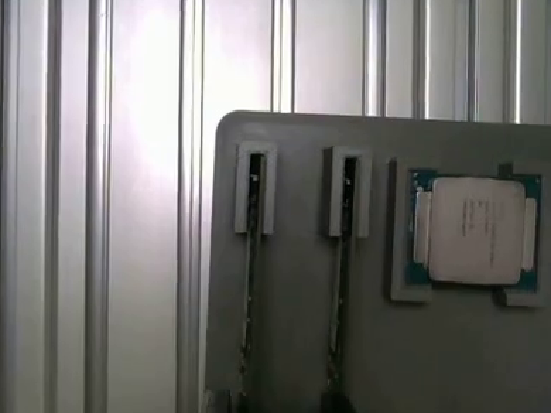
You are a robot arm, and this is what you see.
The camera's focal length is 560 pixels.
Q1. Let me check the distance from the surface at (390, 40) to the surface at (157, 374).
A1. Close to 0.177 m.

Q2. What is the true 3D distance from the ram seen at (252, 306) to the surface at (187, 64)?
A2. It comes to 0.107 m.

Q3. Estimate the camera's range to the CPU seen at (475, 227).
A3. That's 0.227 m.

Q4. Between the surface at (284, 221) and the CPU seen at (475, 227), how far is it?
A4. Looks like 0.076 m.

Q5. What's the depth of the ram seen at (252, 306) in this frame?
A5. Maybe 0.232 m.

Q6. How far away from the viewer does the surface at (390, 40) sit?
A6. It's about 0.246 m away.

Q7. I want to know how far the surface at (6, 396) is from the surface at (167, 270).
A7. Around 0.089 m.

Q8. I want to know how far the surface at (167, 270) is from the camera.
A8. Estimated at 0.238 m.

